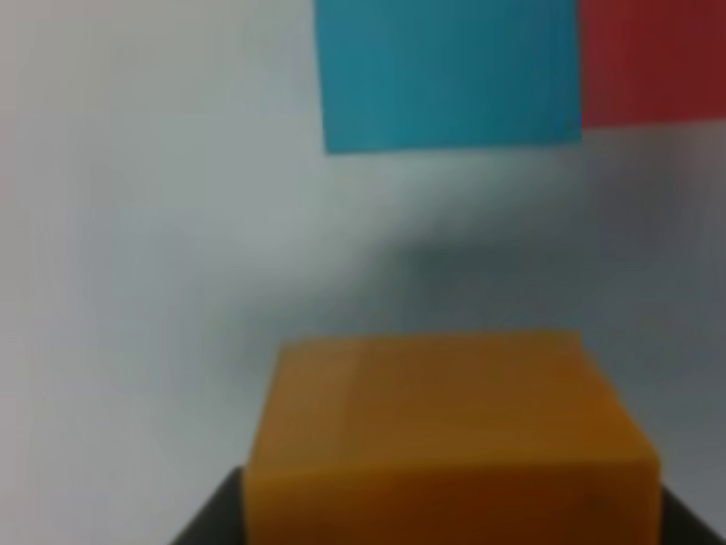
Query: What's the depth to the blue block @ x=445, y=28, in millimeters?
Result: 176 mm
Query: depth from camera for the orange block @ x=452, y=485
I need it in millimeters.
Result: 104 mm
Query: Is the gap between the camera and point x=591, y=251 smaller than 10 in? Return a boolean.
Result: true
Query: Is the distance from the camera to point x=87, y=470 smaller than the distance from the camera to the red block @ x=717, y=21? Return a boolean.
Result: false
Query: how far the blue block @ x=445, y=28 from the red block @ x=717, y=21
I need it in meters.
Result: 0.051 m
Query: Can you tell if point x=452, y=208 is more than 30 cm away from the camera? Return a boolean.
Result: false
